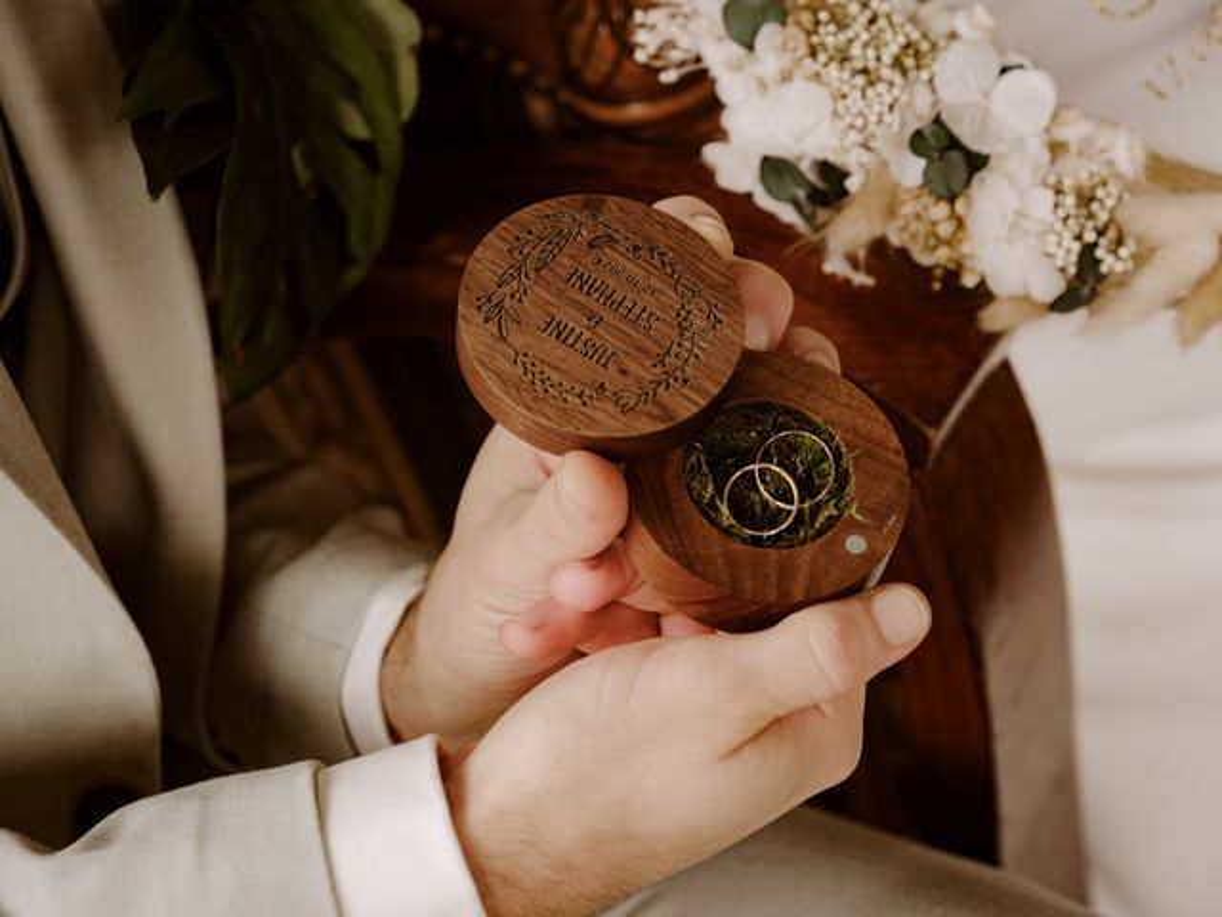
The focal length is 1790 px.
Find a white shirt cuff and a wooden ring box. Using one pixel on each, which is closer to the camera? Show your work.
White shirt cuff: pixel (371, 661), depth ≈ 55.6 cm
Wooden ring box: pixel (652, 386), depth ≈ 40.7 cm
Comparison: 40.7 < 55.6
Answer: wooden ring box
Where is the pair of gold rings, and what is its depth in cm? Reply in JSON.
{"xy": [781, 476], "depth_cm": 41.7}
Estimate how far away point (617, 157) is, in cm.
59.5
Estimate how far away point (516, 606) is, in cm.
47.6
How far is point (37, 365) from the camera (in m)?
0.544
